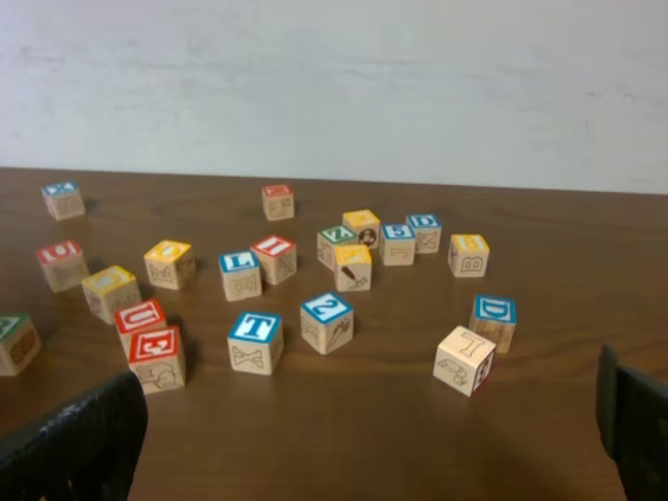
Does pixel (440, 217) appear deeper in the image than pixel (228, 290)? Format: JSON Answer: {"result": true}
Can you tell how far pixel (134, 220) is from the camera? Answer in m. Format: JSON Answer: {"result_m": 0.519}
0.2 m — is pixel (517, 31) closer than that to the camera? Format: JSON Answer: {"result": false}
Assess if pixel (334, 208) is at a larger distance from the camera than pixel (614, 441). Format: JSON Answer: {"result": true}
